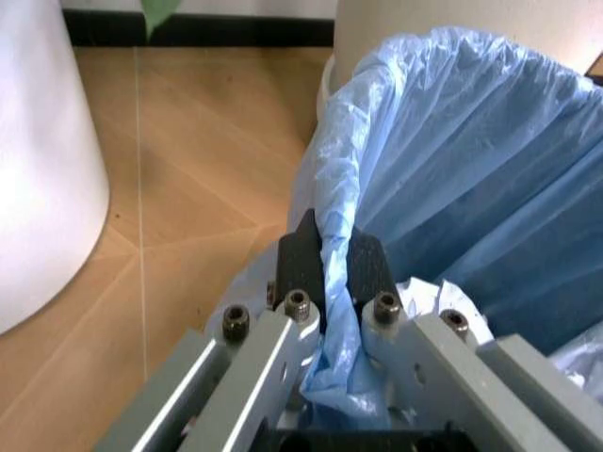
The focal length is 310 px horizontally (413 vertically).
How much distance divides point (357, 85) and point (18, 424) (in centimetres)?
48.4

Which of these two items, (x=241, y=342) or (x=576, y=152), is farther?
(x=576, y=152)

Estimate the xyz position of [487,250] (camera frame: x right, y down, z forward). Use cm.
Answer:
(14.1, 1.3, 22.7)

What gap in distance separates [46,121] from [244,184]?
0.318 m

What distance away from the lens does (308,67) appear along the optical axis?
0.834 m

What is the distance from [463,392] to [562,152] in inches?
7.01

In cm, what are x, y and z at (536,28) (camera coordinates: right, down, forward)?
(27.2, -17.1, 34.8)

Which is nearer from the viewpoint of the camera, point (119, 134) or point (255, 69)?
point (119, 134)

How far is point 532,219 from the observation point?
0.671 ft

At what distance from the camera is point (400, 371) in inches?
3.36

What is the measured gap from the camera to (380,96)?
13.0cm

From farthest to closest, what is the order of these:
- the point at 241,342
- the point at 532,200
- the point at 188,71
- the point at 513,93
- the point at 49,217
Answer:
the point at 188,71 > the point at 49,217 > the point at 532,200 > the point at 513,93 > the point at 241,342

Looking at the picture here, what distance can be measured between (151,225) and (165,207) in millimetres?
35

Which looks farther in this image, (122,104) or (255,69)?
(255,69)

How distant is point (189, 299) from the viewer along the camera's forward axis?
475mm

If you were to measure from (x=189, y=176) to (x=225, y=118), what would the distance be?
0.493ft

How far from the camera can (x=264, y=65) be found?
794 millimetres

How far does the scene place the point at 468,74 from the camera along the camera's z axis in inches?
6.31

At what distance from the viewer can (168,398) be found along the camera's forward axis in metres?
0.066

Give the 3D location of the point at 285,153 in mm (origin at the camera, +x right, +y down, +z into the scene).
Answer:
(-30, -121, 665)

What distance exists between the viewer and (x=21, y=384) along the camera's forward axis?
0.380 metres

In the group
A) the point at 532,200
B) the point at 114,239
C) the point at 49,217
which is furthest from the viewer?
the point at 114,239

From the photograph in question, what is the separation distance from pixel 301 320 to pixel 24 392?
469mm
